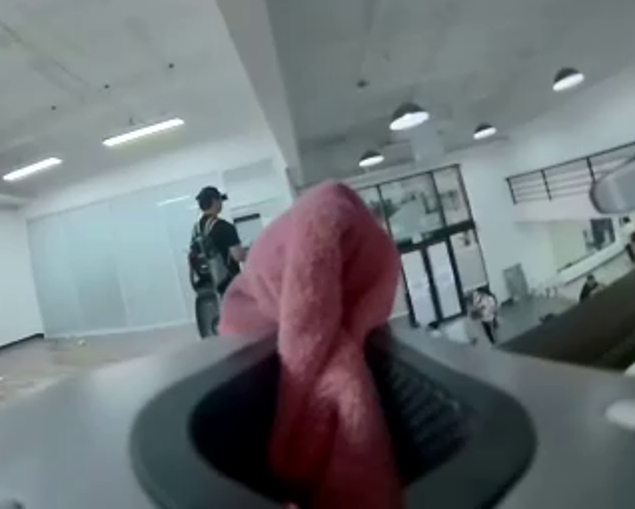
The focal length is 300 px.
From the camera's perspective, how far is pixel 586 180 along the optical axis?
4.931 metres

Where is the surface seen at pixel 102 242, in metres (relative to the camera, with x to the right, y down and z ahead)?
(-3.665, -0.038, 4.549)

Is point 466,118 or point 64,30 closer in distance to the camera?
point 64,30

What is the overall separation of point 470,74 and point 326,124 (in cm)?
335.3

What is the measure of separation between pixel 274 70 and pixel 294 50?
8.469 ft

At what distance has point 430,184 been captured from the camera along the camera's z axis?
26.056ft

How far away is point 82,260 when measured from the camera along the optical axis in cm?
454.7

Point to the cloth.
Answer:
[324, 358]

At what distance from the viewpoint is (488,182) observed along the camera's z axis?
773.4 centimetres

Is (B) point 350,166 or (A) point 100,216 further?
(B) point 350,166

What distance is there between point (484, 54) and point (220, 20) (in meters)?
4.790

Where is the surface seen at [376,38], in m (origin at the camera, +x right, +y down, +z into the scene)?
(0.882, -3.064, 3.521)

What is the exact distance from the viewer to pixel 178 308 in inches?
185.47

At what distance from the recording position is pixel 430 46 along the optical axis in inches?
154.31

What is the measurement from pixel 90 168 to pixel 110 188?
59.8 cm

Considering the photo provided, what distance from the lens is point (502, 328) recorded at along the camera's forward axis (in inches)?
268.69

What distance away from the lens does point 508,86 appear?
570.3 centimetres

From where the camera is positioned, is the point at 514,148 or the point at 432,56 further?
the point at 514,148
